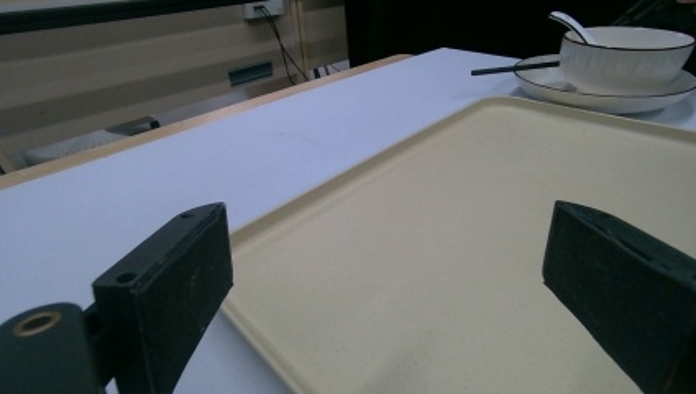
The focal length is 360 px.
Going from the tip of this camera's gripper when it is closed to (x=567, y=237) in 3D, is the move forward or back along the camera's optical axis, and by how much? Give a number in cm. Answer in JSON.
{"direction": "back", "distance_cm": 2.6}

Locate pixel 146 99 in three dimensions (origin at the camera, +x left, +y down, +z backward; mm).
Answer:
(731, -356, -1284)

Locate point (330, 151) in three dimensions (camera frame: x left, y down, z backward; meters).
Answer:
(0.017, -0.044, -0.343)

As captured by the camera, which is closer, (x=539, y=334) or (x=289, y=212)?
(x=539, y=334)

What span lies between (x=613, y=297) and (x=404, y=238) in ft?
0.515

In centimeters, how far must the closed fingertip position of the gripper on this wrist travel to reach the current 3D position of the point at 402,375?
8.4

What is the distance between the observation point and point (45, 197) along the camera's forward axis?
303 mm

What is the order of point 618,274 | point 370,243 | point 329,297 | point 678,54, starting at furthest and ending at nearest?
point 678,54 > point 370,243 > point 329,297 > point 618,274

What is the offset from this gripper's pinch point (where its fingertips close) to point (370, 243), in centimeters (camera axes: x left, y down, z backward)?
(-0.4, 2.2, -11.4)

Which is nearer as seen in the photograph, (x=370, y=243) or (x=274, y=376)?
(x=274, y=376)

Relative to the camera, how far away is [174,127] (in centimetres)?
47.2

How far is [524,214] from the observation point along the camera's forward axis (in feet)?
0.800

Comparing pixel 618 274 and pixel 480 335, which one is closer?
pixel 618 274

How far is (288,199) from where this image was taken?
279 mm

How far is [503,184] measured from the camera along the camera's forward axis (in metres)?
0.276

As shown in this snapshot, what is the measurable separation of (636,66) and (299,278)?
0.366 metres

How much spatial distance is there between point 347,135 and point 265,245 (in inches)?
6.97

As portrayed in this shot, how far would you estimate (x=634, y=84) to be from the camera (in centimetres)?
34.4

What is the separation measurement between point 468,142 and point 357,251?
0.181 m

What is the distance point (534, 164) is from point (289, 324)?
23.8 centimetres

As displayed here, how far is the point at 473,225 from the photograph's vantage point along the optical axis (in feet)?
0.778

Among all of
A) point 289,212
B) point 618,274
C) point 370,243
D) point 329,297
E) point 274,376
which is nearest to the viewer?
point 618,274

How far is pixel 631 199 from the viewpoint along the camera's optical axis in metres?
0.250

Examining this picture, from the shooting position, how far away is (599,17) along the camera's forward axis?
0.734 m

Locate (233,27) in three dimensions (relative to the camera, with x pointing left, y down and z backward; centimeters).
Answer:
(44.1, -65.6, -136.6)

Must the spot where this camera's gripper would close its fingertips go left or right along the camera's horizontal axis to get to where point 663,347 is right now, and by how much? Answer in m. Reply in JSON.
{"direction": "right", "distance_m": 0.047}

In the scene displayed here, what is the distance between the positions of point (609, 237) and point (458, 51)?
657mm
